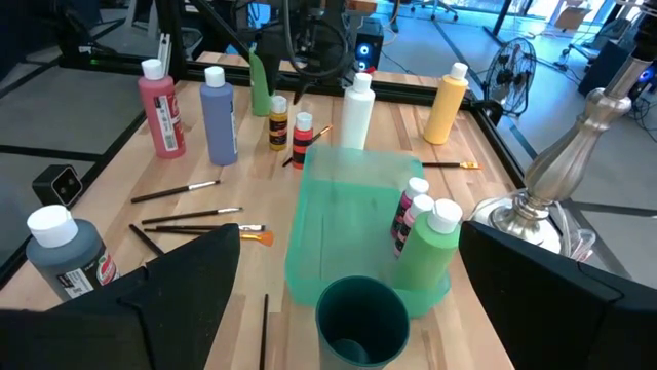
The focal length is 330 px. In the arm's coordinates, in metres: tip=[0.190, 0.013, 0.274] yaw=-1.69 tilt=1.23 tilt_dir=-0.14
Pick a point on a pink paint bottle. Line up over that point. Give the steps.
Pink paint bottle: at (418, 184)
Where the gripper would land: below the picture
Error right in the picture: about 0.119 m
Error up in the picture: about 0.257 m
Picture right, in the arm's axes = (cos(yaw), sin(yaw)) = (cos(-1.69), sin(-1.69)) = (-0.119, -0.993)
Picture up, in the arm's axes = (-sin(yaw), cos(yaw)) = (0.993, -0.119)
Move = error right * picture right + error up * picture up = 0.119 * (-0.119, -0.993) + 0.257 * (0.993, -0.119) = (0.241, -0.149) m
Goal = tip + move = (0.190, 0.013) + (0.241, -0.149) = (0.431, -0.136) m
Distance to move = sqrt(0.241^2 + (-0.149)^2) = 0.283 m
Lined up to begin with (within 0.02 m)? 0.283 >= 0.02, so no
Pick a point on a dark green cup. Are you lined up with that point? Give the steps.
Dark green cup: at (361, 315)
Where the gripper would land: below the picture
Error right in the picture: about 0.039 m
Error up in the picture: about 0.101 m
Picture right, in the arm's axes = (cos(yaw), sin(yaw)) = (cos(-1.69), sin(-1.69)) = (-0.119, -0.993)
Picture up, in the arm's axes = (-sin(yaw), cos(yaw)) = (0.993, -0.119)
Move = error right * picture right + error up * picture up = 0.039 * (-0.119, -0.993) + 0.101 * (0.993, -0.119) = (0.096, -0.051) m
Goal = tip + move = (0.190, 0.013) + (0.096, -0.051) = (0.286, -0.038) m
Distance to move = sqrt(0.096^2 + (-0.051)^2) = 0.109 m
Lined up (within 0.02 m)? 0.109 >= 0.02, so no
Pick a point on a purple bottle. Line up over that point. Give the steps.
Purple bottle: at (216, 88)
Where the gripper would land: below the picture
Error right in the picture: about -0.169 m
Error up in the picture: about 0.394 m
Picture right, in the arm's axes = (cos(yaw), sin(yaw)) = (cos(-1.69), sin(-1.69)) = (-0.119, -0.993)
Picture up, in the arm's axes = (-sin(yaw), cos(yaw)) = (0.993, -0.119)
Move = error right * picture right + error up * picture up = -0.169 * (-0.119, -0.993) + 0.394 * (0.993, -0.119) = (0.411, 0.121) m
Goal = tip + move = (0.190, 0.013) + (0.411, 0.121) = (0.601, 0.134) m
Distance to move = sqrt(0.411^2 + 0.121^2) = 0.428 m
Lined up to begin with (within 0.02 m)? 0.428 >= 0.02, so no
